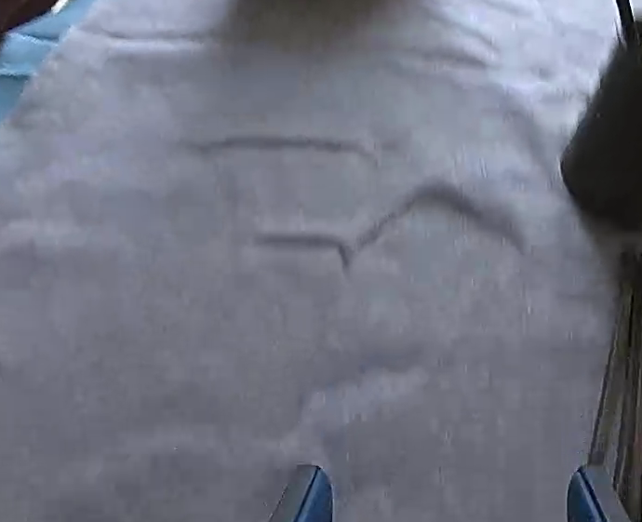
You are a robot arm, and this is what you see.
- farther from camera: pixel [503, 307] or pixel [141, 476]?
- It would be pixel [503, 307].
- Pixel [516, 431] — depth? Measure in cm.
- Estimated at 22.1 cm.
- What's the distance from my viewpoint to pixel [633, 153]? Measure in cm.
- Its depth is about 25.9 cm.
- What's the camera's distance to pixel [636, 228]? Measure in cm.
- It's roughly 29.0 cm from the lens.
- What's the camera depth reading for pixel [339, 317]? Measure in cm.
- Around 25.3 cm.
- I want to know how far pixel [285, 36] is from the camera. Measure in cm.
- The depth is 39.0 cm.
